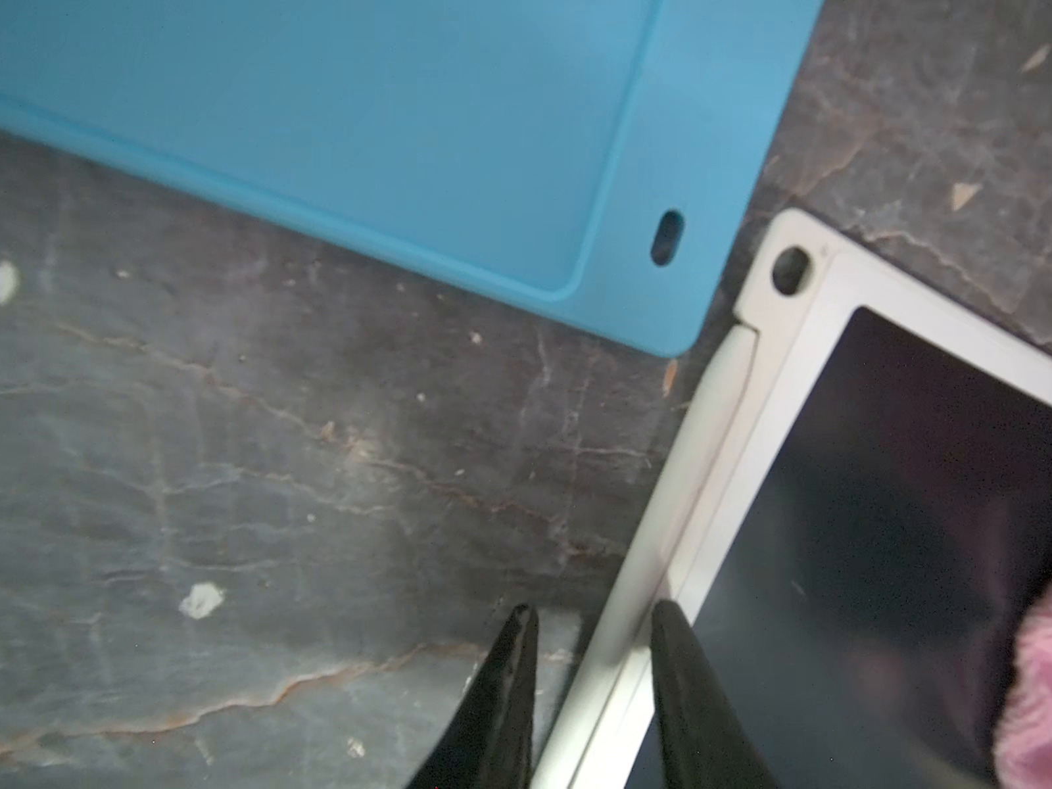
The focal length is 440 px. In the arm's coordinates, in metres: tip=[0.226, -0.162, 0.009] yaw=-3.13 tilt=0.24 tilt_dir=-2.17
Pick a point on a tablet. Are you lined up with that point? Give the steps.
Tablet: at (898, 464)
Spot straight below the gripper: (589, 634)
Error right in the picture ≈ 0.066 m
Error up in the picture ≈ 0.033 m
Picture right, in the arm's axes = (cos(yaw), sin(yaw)) = (cos(-3.13), sin(-3.13)) = (-1.000, -0.012)
Picture up, in the arm's axes = (-sin(yaw), cos(yaw)) = (0.012, -1.000)
Move = error right × picture right + error up × picture up = 0.066 × (-1.000, -0.012) + 0.033 × (0.012, -1.000) = (-0.066, -0.034) m
New position = tip + move = (0.226, -0.162) + (-0.066, -0.034) = (0.160, -0.196) m
Length of the move = √((-0.066)² + (-0.034)²) = 0.074 m
Lined up (within 0.02 m)? 0.074 ≥ 0.02, so no
